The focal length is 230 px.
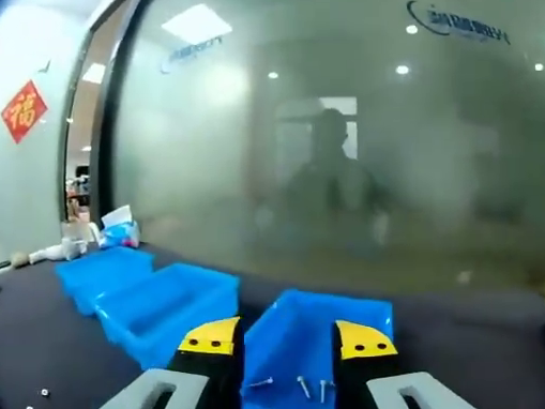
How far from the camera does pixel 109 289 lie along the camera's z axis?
0.26 m

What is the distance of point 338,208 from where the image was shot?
36.6cm

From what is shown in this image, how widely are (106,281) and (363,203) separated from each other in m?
0.42

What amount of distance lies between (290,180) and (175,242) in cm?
35.3

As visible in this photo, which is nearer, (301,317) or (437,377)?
(437,377)

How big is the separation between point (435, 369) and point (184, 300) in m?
0.34

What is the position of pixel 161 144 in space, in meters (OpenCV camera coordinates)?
(-0.297, -0.162, 0.537)

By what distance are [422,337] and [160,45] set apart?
93.3 cm

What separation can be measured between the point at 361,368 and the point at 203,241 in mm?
484

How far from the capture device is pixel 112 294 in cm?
21.0

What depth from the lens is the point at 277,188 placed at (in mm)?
409

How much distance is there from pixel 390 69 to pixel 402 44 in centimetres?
6.5

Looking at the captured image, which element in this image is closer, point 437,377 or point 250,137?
point 437,377

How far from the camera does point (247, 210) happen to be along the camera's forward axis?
44.1 cm

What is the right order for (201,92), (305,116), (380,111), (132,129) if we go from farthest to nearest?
(132,129)
(201,92)
(305,116)
(380,111)

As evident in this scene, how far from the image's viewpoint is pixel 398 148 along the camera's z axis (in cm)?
31.2

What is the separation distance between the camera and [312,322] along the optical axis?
0.732 feet

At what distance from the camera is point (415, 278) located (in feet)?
1.04

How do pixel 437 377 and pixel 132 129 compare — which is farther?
pixel 132 129

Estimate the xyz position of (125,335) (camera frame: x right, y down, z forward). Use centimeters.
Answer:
(-13.6, 11.5, 14.8)

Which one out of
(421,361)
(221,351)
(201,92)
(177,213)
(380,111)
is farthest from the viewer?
(177,213)

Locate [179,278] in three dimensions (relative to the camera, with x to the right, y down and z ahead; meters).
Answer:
(-0.143, 0.110, 0.311)

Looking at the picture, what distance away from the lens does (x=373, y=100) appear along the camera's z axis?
32.0 cm
